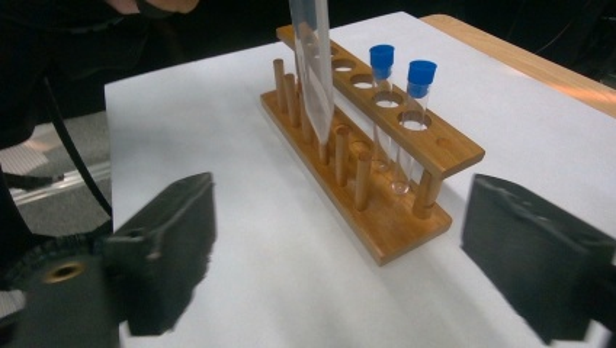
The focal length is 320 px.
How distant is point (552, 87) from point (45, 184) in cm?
156.0

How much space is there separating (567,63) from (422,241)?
1.560m

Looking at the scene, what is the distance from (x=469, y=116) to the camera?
1.151ft

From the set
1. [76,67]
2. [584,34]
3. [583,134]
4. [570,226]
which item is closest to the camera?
[570,226]

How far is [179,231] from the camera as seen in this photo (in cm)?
7.1

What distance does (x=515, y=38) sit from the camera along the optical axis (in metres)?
1.337

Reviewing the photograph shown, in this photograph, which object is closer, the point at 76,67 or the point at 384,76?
the point at 384,76

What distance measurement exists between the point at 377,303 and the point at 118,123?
35.1 cm

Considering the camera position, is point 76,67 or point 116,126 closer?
point 76,67

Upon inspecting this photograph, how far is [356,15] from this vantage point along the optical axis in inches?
52.37

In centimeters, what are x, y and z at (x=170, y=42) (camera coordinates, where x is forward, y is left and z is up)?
(108.8, 47.3, 45.4)

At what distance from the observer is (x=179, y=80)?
439 millimetres

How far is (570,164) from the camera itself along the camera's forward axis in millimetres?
294

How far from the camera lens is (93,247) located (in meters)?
0.323

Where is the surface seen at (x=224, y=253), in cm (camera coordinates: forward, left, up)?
(24.8, 6.5, -6.3)

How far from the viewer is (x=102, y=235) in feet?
1.107

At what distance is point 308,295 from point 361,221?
0.067m
